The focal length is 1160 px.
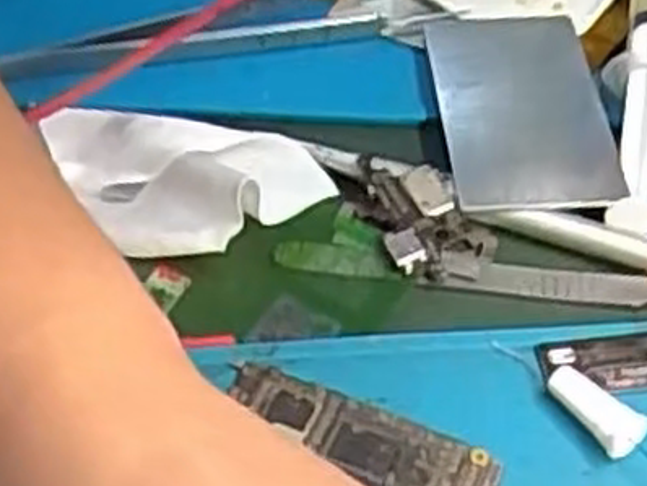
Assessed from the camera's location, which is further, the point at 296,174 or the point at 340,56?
the point at 340,56

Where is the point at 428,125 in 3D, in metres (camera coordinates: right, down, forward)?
(0.030, -0.034, 0.343)

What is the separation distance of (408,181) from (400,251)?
0.070ft

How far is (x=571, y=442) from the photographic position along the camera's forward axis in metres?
0.269

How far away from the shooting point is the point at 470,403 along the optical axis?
27.2 cm

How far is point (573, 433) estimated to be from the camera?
0.271m

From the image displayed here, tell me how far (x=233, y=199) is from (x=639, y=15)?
0.443 feet

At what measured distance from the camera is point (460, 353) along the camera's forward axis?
0.286 metres

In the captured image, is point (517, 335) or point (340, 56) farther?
point (340, 56)

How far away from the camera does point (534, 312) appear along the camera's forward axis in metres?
0.297

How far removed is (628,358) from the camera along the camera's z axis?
284 mm

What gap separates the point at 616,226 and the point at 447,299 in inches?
1.89

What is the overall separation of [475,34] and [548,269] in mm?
87

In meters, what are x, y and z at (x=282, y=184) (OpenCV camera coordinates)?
(-0.012, -0.016, 0.320)

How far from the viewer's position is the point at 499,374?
27.9cm

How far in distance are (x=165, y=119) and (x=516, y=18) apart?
114mm

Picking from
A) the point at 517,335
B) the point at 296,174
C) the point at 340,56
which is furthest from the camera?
the point at 340,56

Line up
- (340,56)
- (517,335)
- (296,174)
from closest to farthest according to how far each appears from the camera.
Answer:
(517,335)
(296,174)
(340,56)

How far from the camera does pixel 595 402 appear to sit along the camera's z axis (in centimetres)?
26.8

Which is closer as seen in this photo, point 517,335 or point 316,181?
point 517,335

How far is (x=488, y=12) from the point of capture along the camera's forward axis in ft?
1.192

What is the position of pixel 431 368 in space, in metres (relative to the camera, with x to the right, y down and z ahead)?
(0.026, 0.030, 0.282)

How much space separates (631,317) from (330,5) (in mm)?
139
